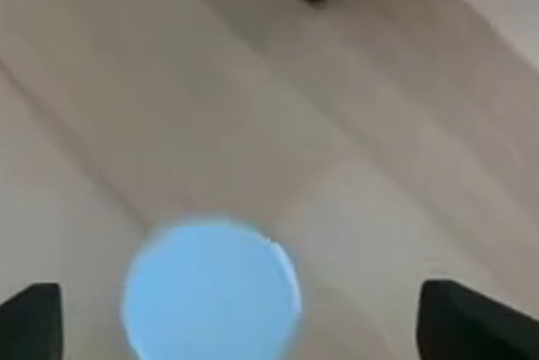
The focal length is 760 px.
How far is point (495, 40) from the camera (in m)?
0.18
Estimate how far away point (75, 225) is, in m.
0.18
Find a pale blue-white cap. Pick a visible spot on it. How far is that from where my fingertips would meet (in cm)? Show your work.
Where the fingertips would meet: pixel (258, 322), depth ≈ 10.9 cm
Pale blue-white cap: pixel (211, 309), depth ≈ 11.5 cm
Ahead = object depth − fingertip depth = 11.5 − 10.9 = 0.6 cm
Right of the fingertips ≈ -0.7 cm
Down from the fingertips ≈ -0.1 cm
Distance = √(ahead² + right² + down²) = √(0.6² + (-0.7)² + (-0.1)²) = 0.9 cm
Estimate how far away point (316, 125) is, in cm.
17.8
